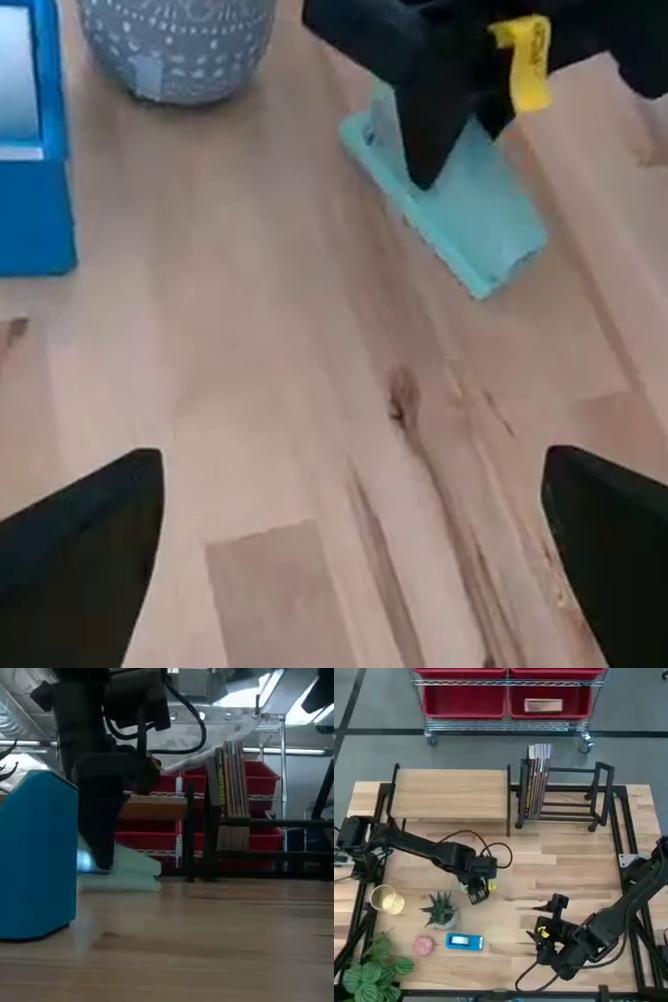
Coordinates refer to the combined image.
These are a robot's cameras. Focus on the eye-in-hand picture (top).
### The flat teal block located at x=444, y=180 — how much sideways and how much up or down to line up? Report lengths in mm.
right: 57 mm; up: 28 mm

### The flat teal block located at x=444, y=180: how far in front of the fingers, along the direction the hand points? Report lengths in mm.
240 mm

